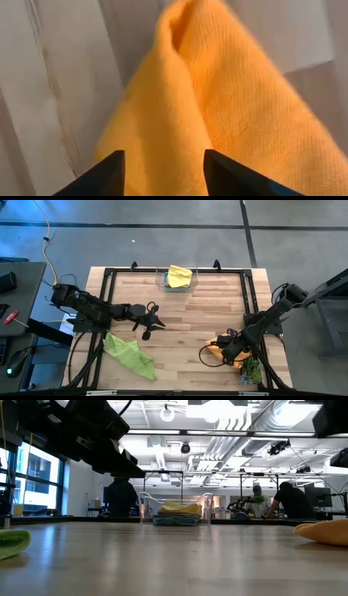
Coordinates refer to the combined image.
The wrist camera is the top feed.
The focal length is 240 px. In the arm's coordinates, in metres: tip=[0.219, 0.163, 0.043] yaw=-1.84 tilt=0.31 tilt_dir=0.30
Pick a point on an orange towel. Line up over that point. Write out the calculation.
Orange towel: pixel (250, 126)
Going straight down, the gripper lands at: (171, 146)
Offset right in the image ≈ 0.047 m
Offset up in the image ≈ 0.012 m
Image right, in the arm's axes = (cos(yaw), sin(yaw)) = (cos(-1.84), sin(-1.84)) = (-0.266, -0.964)
Image up, in the arm's axes = (-sin(yaw), cos(yaw)) = (0.964, -0.266)
Move = offset right · image right + offset up · image up = 0.047 · (-0.266, -0.964) + 0.012 · (0.964, -0.266) = (-0.001, -0.049) m
Target = tip + move = (0.219, 0.163) + (-0.001, -0.049) = (0.218, 0.114) m
Length of the move = √((-0.001)² + (-0.049)²) = 0.049 m
Lined up before moving (within 0.02 m)? 0.049 ≥ 0.02, so no
